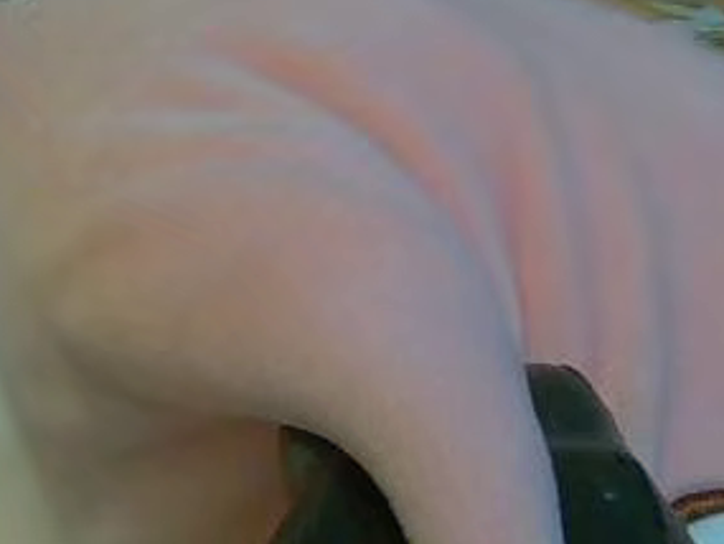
Give me the depth of point (x=234, y=24). Measure in centimetres. A rough figure will do.
15 cm.
Would you say point (x=318, y=410) or point (x=143, y=255) is farther from the camera?
Point (x=143, y=255).
Find the distance between point (x=222, y=36) and the camera. Measure in centimetres. A rough figure will do.
15 cm.
does point (x=301, y=230) exceed 5 cm in distance from the camera
Yes.
Is point (x=450, y=313) or point (x=697, y=357) the nearer one?
Point (x=450, y=313).
Kindly provide the distance between point (x=222, y=36) and point (x=143, y=255). Measure in centimetres. A rough figure will do.
5 cm.
In three-dimensional space, how far apart are point (x=234, y=24) and point (x=301, y=230)? Measure in centimetres. A rough figure will do.
7 cm.
